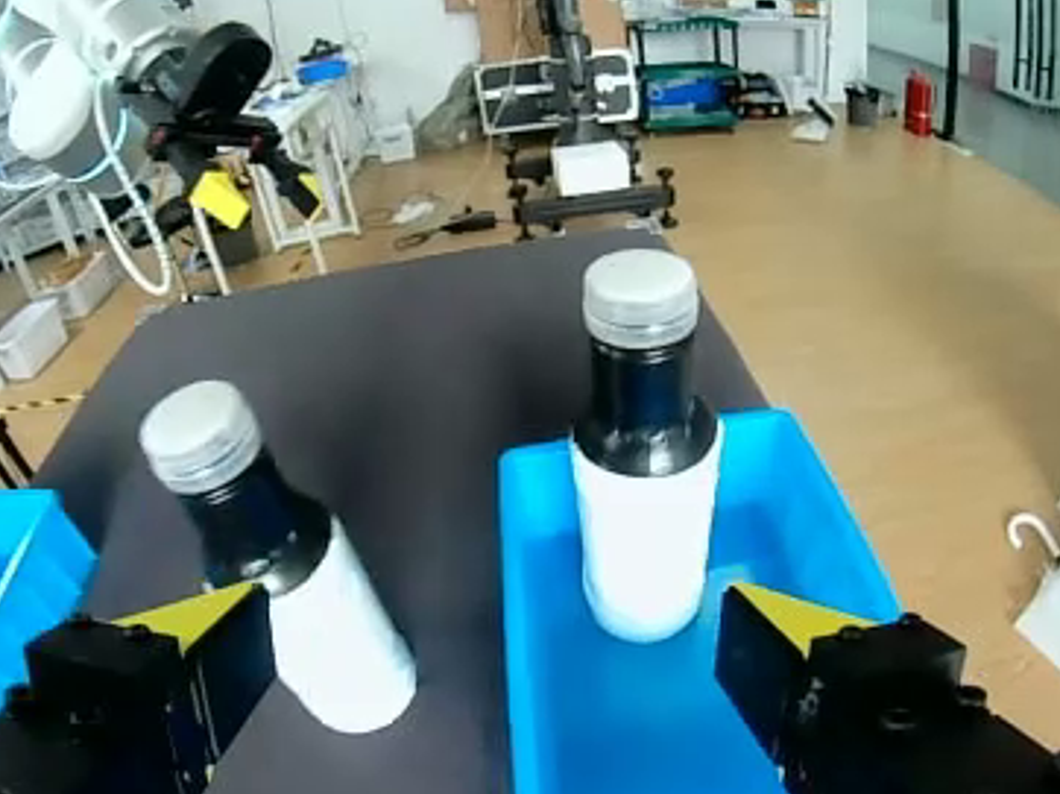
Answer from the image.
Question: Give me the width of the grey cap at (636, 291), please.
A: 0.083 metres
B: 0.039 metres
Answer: B

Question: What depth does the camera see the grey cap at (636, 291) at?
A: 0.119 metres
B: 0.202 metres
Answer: B

